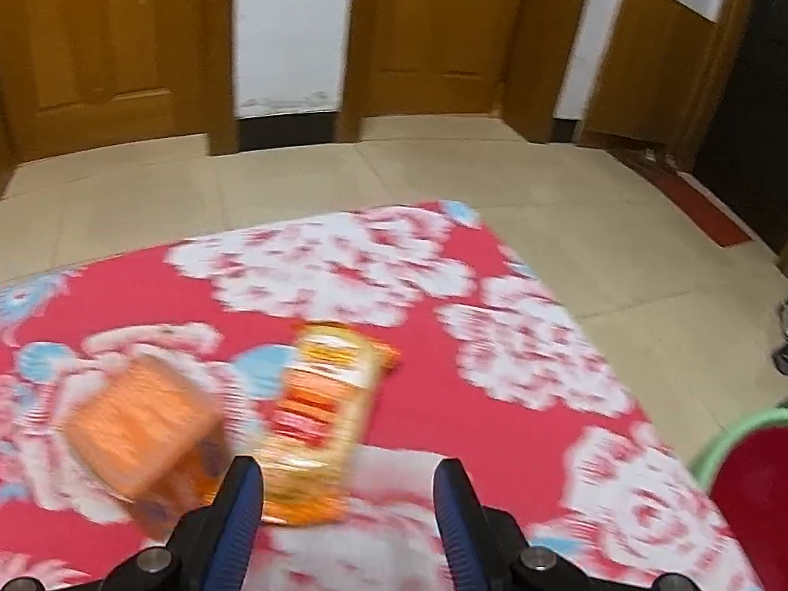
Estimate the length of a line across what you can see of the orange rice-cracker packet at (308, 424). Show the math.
Actual size ≈ 3.6 cm
Endpoints: (273, 413), (358, 441)
Size in pixels = sqrt((358 - 273)^2 + (441 - 413)^2) = 89 px
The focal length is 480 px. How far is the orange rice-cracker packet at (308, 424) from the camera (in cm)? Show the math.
Depth = focal length * actual size / size in pixels = 480 * 3.6 / 89 = 19.4 cm
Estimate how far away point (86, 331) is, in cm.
23.2
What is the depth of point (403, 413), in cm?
21.7
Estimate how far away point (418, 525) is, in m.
0.181
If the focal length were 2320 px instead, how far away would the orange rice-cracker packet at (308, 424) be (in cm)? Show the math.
Depth = focal length * actual size / size in pixels = 2320 * 3.6 / 89 = 93.8 cm
